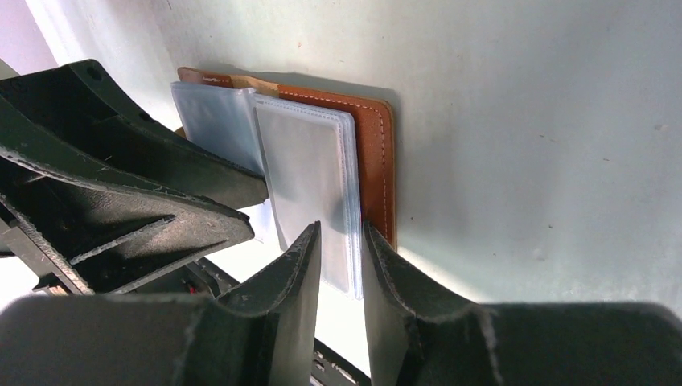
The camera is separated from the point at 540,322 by 3.2 cm.
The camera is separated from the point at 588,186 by 8.6 cm.
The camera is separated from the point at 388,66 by 11.3 cm.
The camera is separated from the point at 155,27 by 22.6 cm.
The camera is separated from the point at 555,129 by 8.6 cm.
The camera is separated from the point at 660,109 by 7.1 cm.
